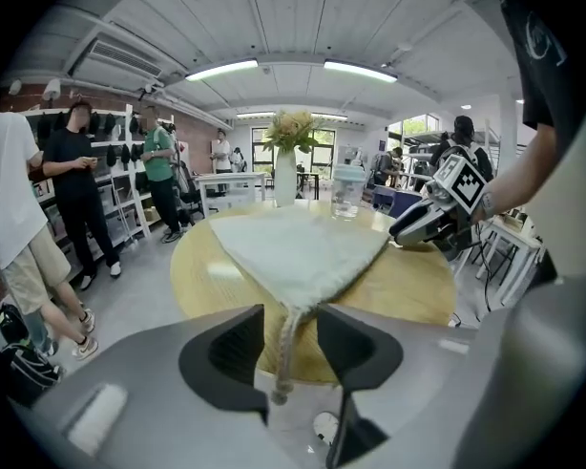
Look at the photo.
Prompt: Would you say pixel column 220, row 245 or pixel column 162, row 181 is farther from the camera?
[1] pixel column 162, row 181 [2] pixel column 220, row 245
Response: 1

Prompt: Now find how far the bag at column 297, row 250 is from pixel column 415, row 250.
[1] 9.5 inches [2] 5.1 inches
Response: 1

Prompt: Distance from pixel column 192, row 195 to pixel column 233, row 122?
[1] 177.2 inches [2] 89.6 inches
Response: 1

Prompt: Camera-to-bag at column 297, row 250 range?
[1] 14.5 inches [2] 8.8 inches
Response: 2

